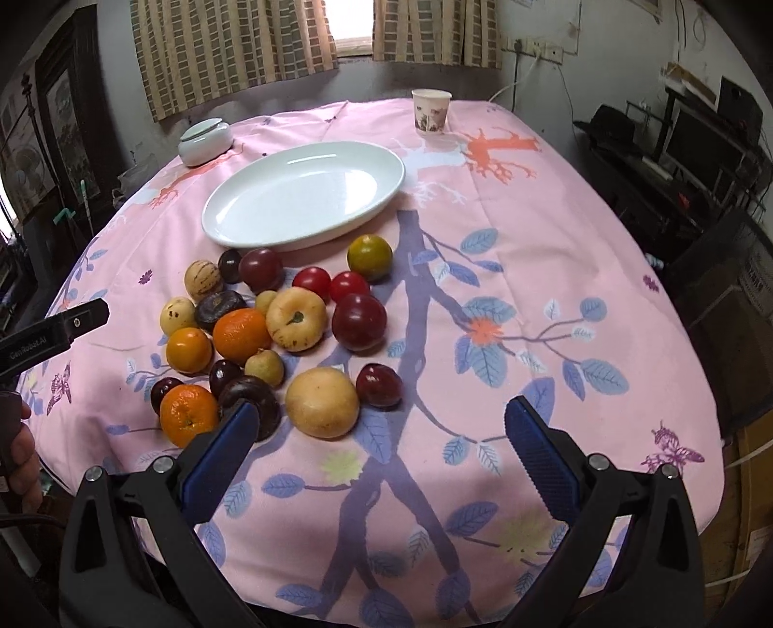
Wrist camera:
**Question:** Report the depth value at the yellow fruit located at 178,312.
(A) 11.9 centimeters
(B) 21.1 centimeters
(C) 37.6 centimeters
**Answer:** B

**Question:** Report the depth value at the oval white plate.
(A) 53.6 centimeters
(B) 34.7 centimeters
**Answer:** B

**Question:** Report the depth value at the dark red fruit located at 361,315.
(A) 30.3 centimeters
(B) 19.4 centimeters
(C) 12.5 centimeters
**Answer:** B

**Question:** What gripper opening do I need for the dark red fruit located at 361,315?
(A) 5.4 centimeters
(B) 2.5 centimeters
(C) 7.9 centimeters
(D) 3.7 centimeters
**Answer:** D

